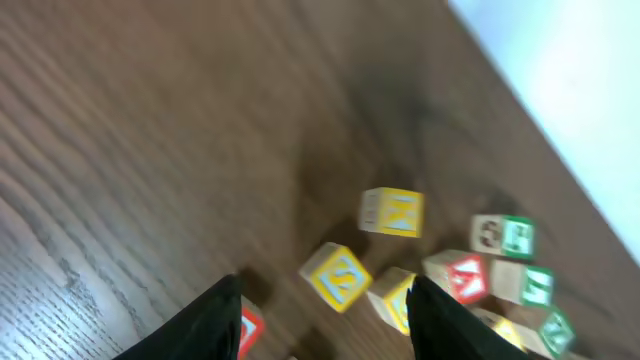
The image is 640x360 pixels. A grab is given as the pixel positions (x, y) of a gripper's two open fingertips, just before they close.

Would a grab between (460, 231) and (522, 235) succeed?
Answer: Yes

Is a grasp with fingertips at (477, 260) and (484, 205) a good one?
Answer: Yes

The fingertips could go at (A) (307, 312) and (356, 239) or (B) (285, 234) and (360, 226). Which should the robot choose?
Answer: A

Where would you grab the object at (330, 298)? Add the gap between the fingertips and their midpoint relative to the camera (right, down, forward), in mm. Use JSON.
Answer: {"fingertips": [[301, 301], [356, 244]], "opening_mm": 53, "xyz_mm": [5, 63, 222]}

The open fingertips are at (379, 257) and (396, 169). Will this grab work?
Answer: Yes

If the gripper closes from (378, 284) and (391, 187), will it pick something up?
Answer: No

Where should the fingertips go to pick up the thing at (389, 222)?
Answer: [[350, 237], [413, 189]]

